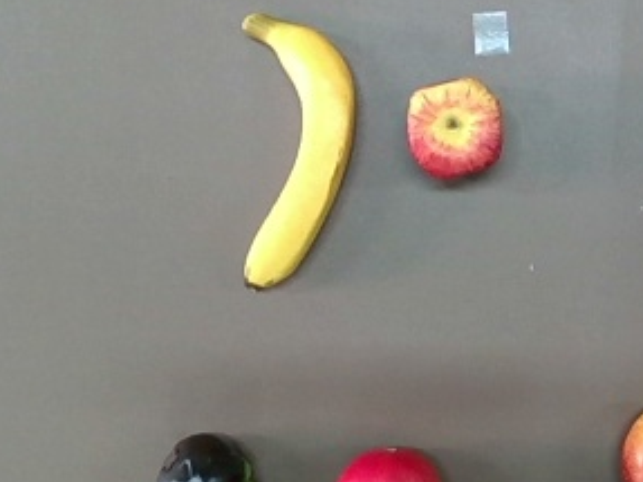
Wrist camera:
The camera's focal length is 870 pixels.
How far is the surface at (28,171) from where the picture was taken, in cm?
66.8 centimetres

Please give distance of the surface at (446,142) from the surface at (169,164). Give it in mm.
211 millimetres

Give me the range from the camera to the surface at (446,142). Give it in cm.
55.2 centimetres

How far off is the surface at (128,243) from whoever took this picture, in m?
0.659 metres

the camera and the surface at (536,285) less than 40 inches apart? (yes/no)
yes

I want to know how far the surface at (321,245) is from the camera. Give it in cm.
63.4 centimetres

